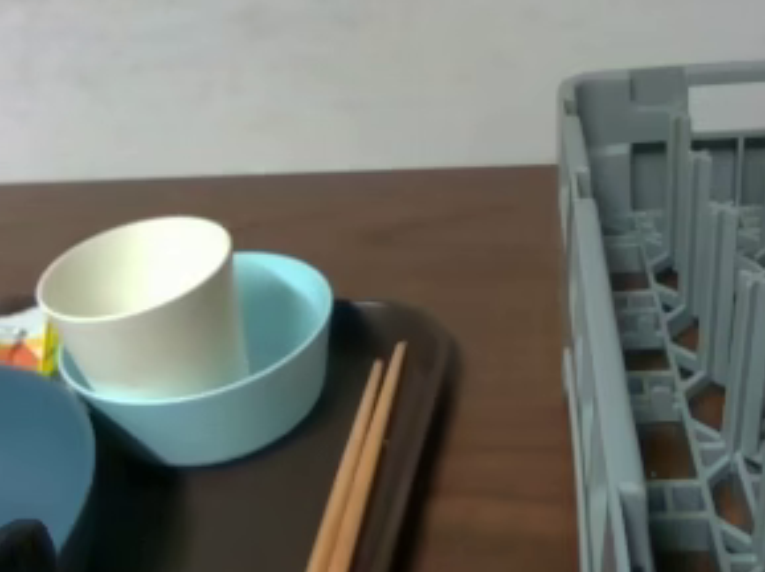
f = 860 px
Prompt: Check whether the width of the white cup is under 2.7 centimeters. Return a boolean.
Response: False

